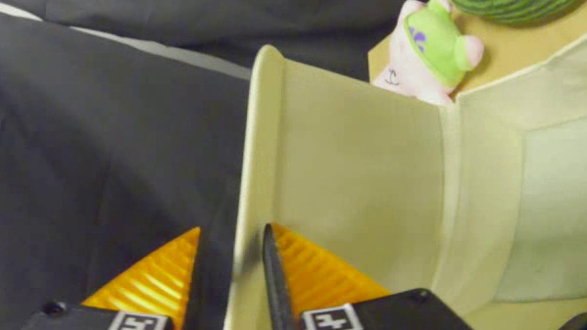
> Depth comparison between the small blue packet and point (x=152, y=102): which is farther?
not found
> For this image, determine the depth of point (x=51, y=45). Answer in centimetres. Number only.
75.1
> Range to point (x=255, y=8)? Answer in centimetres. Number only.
69.6
